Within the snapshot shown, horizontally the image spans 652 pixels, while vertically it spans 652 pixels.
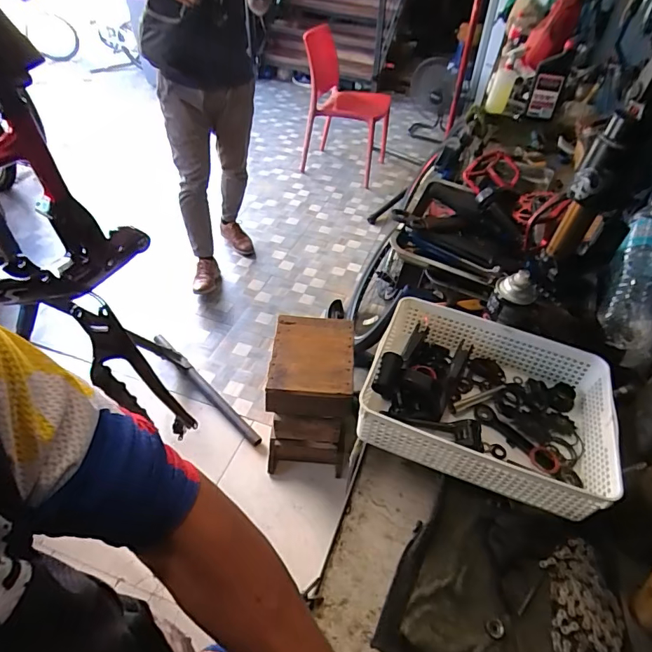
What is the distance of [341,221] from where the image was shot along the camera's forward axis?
2693 millimetres

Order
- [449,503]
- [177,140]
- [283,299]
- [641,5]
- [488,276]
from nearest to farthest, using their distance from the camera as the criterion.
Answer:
[449,503]
[488,276]
[641,5]
[177,140]
[283,299]

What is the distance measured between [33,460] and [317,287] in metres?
1.983

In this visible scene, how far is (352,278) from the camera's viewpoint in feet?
7.507

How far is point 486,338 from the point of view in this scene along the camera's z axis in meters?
0.717

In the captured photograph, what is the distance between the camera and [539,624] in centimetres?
50.3

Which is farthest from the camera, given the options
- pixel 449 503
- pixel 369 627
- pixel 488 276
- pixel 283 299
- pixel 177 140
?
pixel 283 299

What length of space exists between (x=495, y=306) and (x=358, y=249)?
1840mm

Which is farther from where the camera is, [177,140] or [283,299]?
[283,299]

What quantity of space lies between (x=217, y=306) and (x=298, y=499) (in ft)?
3.178

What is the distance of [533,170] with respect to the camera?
124.2cm

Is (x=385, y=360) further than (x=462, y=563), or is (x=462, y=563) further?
(x=385, y=360)

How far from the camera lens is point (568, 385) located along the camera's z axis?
2.291ft

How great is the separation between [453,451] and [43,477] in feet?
1.419

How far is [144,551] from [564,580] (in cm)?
47.7

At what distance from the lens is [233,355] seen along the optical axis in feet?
6.157

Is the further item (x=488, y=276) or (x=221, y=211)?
(x=221, y=211)

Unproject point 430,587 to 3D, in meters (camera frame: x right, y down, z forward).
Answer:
(0.121, 0.304, 0.522)

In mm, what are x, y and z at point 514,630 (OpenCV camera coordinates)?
(210, 340, 498)

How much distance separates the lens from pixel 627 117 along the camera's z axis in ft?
1.406

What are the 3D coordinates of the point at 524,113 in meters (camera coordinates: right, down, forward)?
(0.727, -0.779, 1.609)

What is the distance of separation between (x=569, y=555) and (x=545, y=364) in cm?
27.7

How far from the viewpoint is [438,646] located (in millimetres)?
485
